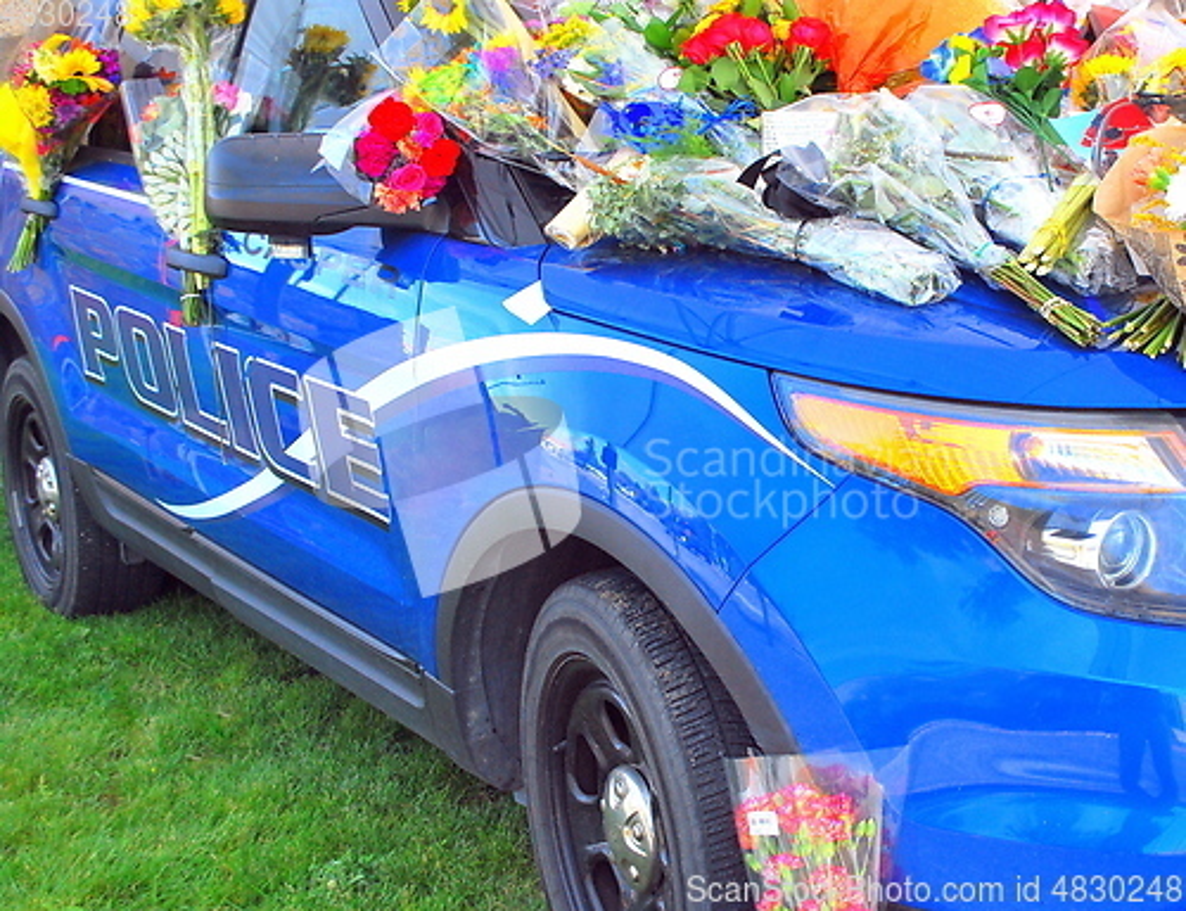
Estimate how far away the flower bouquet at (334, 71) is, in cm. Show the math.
Edges: (306, 26), (306, 127)
True size ≈ 22.8 cm
Apparent size = 127 - 26 = 101 px
Focal length ≈ 1480 px
Depth = focal length * true size / apparent size = 1480 * 22.8 / 101 = 334.1 cm
